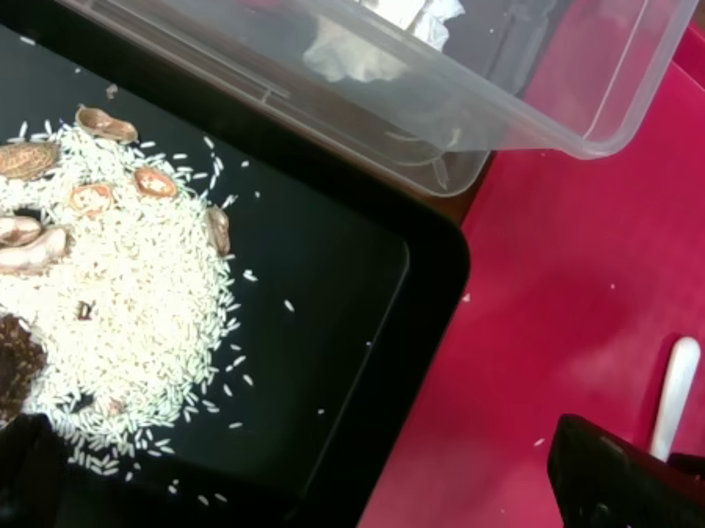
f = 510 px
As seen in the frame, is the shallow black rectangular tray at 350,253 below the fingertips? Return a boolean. false
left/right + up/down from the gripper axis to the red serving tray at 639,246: right: 20.8 centimetres and down: 5.8 centimetres
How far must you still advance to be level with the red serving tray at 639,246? ~21.8 centimetres
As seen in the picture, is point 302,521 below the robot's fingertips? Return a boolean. true
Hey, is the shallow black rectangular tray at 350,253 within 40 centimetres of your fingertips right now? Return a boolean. true
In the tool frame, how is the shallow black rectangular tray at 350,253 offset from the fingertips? right: 2.2 centimetres, down: 3.8 centimetres and forward: 16.5 centimetres
